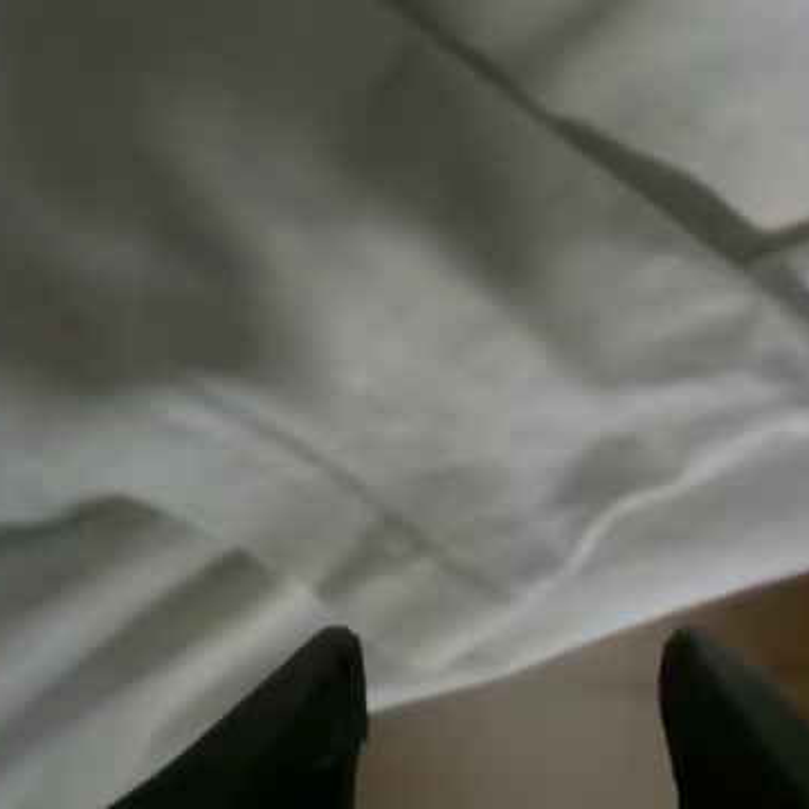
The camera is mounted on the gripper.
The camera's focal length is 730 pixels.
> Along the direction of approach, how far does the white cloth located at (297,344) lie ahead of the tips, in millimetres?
53
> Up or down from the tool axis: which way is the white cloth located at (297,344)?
up
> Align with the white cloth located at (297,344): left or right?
left
